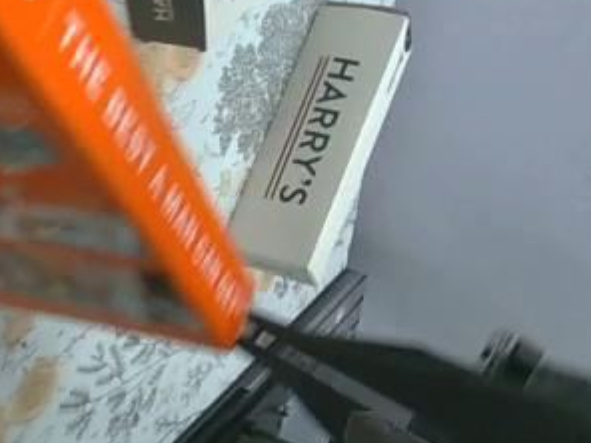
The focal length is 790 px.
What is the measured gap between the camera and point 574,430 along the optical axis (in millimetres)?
199

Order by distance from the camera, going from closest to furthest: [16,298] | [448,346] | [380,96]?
[16,298] < [380,96] < [448,346]

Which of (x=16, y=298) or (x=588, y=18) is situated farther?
(x=588, y=18)

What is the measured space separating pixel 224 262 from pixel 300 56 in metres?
0.311

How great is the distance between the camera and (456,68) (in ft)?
2.334

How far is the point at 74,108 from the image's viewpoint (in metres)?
0.139

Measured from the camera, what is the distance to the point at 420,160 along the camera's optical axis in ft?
2.457

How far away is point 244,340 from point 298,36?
28.7 cm

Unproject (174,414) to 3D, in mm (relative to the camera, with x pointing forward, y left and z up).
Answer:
(468, 73, -118)

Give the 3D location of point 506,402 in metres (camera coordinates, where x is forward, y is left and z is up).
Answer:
(0.216, -0.055, -0.048)

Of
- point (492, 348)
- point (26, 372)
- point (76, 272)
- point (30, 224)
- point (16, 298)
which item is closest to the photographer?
point (30, 224)

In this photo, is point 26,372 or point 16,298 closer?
point 16,298

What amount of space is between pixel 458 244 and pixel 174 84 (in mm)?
453

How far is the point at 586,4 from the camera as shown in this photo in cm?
66.4

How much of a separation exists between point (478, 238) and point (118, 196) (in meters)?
0.630

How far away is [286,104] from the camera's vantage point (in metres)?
0.490

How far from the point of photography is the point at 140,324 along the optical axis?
228mm

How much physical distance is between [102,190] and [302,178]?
12.39 inches

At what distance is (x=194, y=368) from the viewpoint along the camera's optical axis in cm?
48.0

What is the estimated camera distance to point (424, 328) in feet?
2.668

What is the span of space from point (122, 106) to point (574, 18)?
586mm

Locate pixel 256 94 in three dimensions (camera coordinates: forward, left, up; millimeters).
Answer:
(462, 23, 71)

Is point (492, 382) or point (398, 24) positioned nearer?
point (492, 382)
